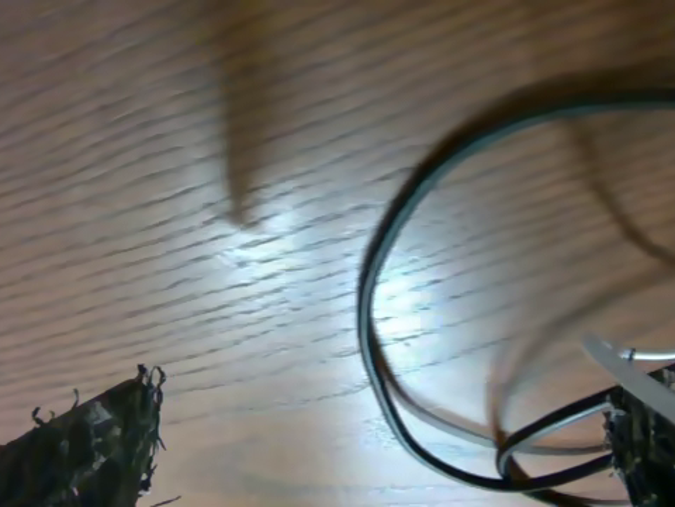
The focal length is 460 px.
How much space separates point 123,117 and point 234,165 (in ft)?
0.088

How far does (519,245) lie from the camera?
0.122 meters

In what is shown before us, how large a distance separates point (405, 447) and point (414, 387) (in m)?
0.031

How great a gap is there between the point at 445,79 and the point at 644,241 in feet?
0.238

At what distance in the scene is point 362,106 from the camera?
0.104 meters

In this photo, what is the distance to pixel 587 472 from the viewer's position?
6.86 inches

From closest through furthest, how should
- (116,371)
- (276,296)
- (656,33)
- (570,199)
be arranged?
(656,33)
(570,199)
(276,296)
(116,371)

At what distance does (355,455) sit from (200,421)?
6.1 cm

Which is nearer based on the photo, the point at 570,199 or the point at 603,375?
the point at 570,199

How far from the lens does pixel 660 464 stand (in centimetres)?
7.6

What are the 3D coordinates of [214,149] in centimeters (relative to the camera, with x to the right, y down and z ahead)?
(-2.9, -2.5, 11.3)

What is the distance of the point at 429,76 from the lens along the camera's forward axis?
0.326 ft

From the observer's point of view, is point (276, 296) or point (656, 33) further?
point (276, 296)

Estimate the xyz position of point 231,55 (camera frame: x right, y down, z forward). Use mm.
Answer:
(-23, -43, 100)

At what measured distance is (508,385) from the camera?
0.154 meters

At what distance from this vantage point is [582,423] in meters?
0.163

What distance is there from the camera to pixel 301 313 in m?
0.140
